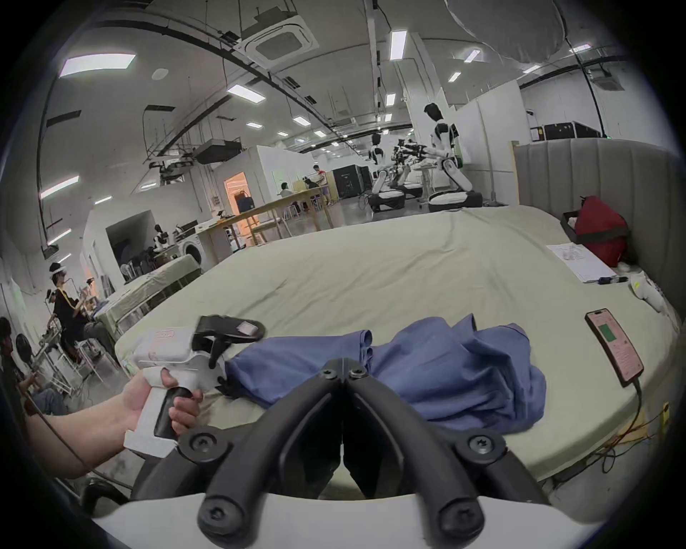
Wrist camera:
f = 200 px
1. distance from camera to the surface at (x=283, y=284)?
Roughly 62.6 centimeters from the viewpoint.
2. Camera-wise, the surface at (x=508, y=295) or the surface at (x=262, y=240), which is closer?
The surface at (x=508, y=295) is closer to the camera.
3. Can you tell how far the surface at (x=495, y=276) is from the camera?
Maybe 37.4 centimeters.
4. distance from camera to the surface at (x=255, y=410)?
That's 23.8 centimeters.
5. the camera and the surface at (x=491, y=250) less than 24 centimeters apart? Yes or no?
No
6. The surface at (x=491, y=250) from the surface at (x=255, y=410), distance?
About 66.1 centimeters apart.
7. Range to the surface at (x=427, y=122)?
Approximately 421.6 centimeters.
